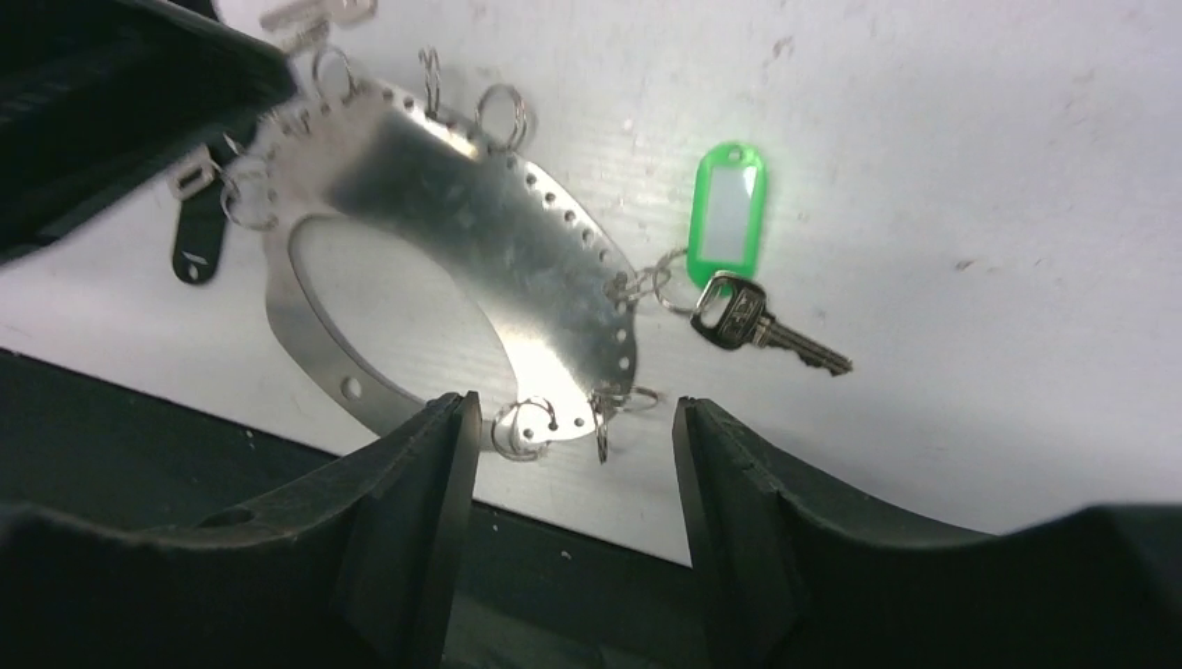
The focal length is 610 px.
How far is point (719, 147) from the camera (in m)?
0.189
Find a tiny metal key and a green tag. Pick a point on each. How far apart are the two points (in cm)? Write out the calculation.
Tiny metal key: at (749, 326), depth ≈ 19.8 cm
Green tag: at (732, 173), depth ≈ 19.0 cm
Difference across the image ≈ 4.9 cm
Depth difference = 19.8 − 19.0 = 0.8 cm
Total distance = √(difference across the image² + depth difference²) = √(4.9² + 0.8²) = 5.0 cm
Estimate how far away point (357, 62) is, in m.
0.234
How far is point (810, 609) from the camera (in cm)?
6.6
